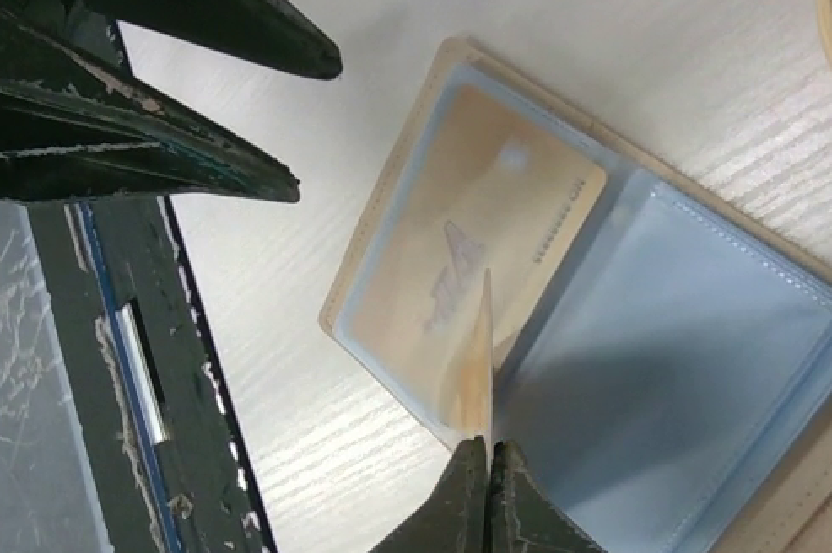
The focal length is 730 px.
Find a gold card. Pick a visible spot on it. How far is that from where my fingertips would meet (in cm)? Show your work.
Where the fingertips would meet: at (489, 454), depth: about 15.0 cm
Gold card: at (498, 201), depth: about 20.1 cm
Forward = object depth - fingertip depth = 20.1 - 15.0 = 5.1 cm
Right of the fingertips: about 0.2 cm
Down from the fingertips: about -6.4 cm
Distance = sqrt(forward^2 + right^2 + down^2) = sqrt(5.1^2 + 0.2^2 + (-6.4)^2) = 8.2 cm
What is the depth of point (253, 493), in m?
0.287
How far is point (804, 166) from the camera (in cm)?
16.2
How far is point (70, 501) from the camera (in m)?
0.376
